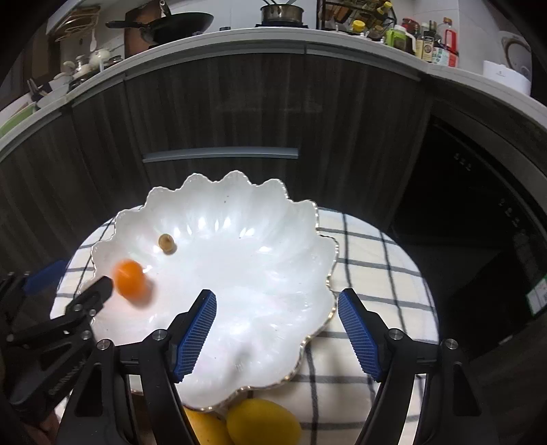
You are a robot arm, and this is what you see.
[request] Which is farther away in this picture, the point at column 382, row 132 or the point at column 312, row 70? Tell me briefly.
[reply] The farther one is the point at column 382, row 132.
[request] Along the viewing direction, how far away is the point at column 279, row 207 in centimetres? Tell me briefly.
[reply] Depth: 26.7 centimeters.
[request] which one is more distant the point at column 403, row 178 or the point at column 139, row 345
Tell me briefly.
[reply] The point at column 403, row 178 is further away.
[request] Camera-to-point at column 216, row 211 range in centimetres? Tell me briefly.
[reply] Roughly 30.0 centimeters from the viewpoint.
[request] For the log: distance between the point at column 403, row 178 and the point at column 139, row 345 in centimetres? Tell me briefly.
[reply] They're about 82.1 centimeters apart.
[request] What is the distance between the camera and the point at column 183, row 311 in centimetres? Tell me briefly.
[reply] Roughly 21.3 centimeters from the viewpoint.
